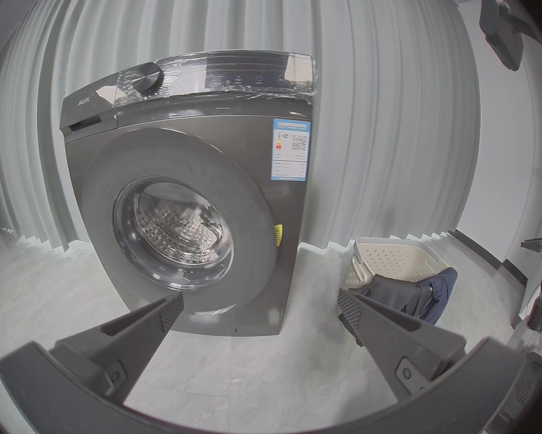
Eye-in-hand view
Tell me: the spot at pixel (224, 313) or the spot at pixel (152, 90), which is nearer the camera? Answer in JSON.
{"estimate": "spot at pixel (152, 90)"}
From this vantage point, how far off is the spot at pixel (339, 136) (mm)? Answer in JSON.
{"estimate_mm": 812}
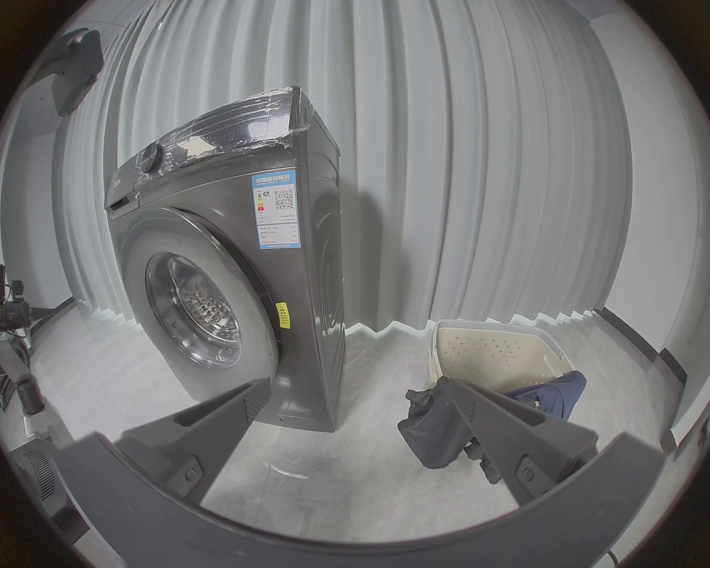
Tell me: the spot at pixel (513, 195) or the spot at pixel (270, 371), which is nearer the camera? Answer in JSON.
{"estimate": "spot at pixel (270, 371)"}
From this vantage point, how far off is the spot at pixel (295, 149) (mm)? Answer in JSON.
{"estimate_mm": 219}
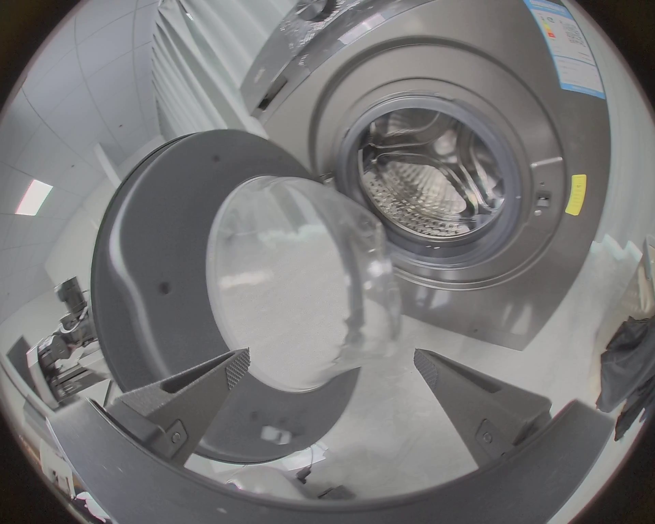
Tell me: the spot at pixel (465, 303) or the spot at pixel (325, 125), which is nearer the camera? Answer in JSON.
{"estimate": "spot at pixel (325, 125)"}
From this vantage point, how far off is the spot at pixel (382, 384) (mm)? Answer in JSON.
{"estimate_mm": 476}
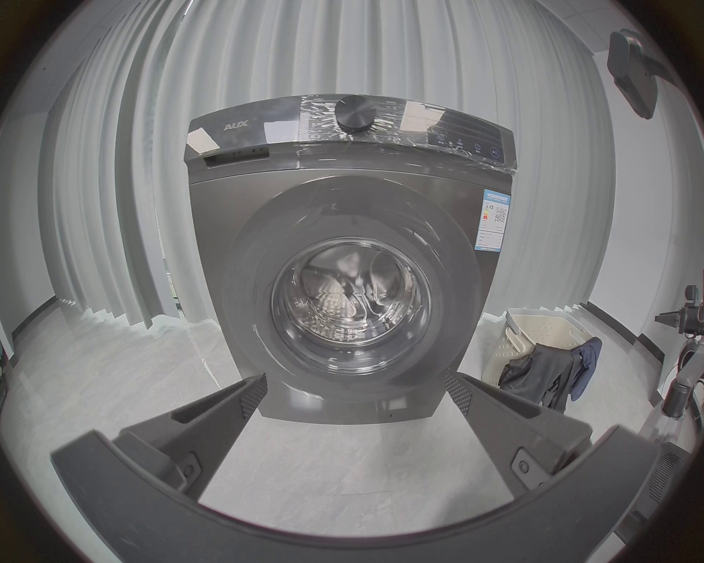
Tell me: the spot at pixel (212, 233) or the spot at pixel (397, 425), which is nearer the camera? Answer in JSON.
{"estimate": "spot at pixel (212, 233)"}
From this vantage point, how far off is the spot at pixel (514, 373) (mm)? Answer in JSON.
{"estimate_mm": 434}
